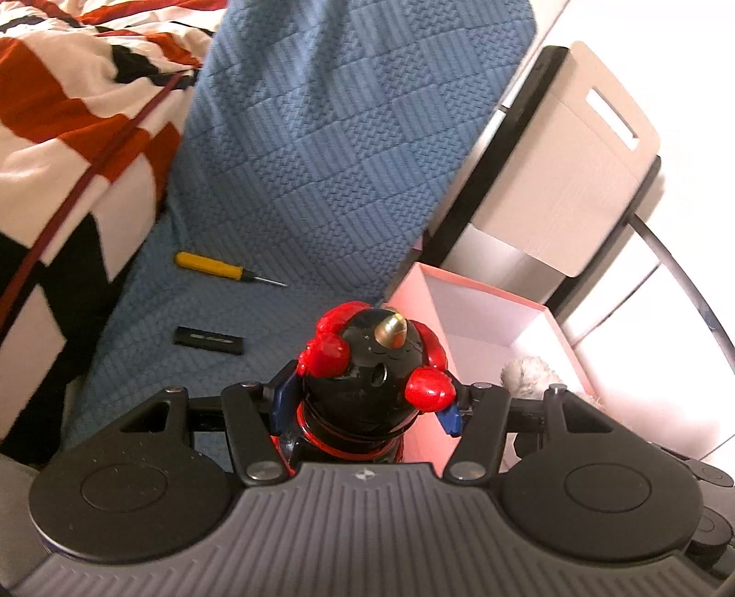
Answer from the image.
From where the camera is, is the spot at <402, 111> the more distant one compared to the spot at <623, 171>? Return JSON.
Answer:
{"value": false}
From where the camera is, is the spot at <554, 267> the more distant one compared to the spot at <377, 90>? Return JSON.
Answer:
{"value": true}
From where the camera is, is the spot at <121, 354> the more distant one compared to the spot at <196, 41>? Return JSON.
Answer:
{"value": false}
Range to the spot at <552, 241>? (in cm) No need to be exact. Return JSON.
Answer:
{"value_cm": 53}
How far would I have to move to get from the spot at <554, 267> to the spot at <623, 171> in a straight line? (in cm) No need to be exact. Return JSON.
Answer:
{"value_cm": 22}
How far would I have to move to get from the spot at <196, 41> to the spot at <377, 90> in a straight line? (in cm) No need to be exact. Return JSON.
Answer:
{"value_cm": 44}
